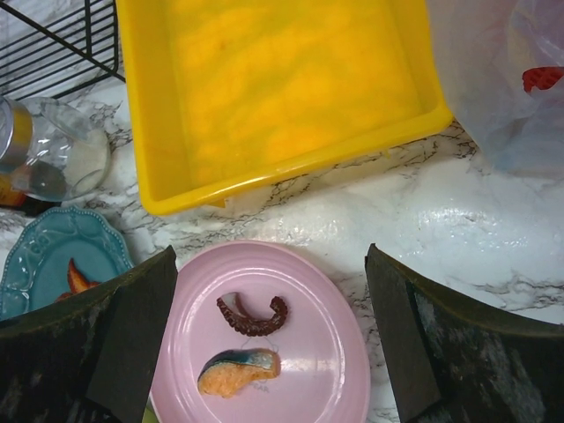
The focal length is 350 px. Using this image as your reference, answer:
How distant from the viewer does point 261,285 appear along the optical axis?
0.304 meters

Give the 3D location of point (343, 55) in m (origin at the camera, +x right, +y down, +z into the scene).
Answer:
(0.052, -0.138, 0.301)

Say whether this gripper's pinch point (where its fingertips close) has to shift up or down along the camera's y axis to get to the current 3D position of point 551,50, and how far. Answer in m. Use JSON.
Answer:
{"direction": "up", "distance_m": 0.072}

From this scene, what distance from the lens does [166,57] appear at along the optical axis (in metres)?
0.357

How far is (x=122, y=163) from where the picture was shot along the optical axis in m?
0.381

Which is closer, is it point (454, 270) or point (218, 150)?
point (454, 270)

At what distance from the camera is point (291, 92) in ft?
1.036

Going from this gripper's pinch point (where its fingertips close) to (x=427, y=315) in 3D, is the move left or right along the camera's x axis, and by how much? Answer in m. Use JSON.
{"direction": "right", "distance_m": 0.042}

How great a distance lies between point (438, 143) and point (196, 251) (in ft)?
0.771

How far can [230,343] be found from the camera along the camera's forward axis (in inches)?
12.10

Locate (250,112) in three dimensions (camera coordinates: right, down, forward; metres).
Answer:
(-0.032, -0.096, 0.328)

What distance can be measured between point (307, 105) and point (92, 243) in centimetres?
26.8

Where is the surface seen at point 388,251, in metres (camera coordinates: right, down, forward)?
(0.082, 0.030, 0.274)

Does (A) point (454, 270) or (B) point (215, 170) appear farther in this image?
(B) point (215, 170)

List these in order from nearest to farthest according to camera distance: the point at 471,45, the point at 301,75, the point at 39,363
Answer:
the point at 39,363 → the point at 471,45 → the point at 301,75

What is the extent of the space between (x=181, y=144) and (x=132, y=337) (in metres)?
0.268

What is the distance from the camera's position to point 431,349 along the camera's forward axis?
0.085 meters

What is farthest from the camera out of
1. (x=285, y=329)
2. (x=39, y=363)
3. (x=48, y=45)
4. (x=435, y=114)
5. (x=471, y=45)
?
(x=48, y=45)

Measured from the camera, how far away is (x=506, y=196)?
0.815 ft

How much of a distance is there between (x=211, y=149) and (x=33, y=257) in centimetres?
25.0

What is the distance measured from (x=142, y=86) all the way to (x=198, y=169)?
8.9 centimetres

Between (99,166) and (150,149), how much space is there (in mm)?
97

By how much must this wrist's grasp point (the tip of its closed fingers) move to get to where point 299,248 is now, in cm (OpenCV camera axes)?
(1.9, 1.1, 15.0)

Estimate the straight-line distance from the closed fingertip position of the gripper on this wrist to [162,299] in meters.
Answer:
0.046

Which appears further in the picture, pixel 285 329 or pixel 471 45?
pixel 285 329

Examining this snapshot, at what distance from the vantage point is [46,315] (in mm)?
82

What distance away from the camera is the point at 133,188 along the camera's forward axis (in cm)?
37.2
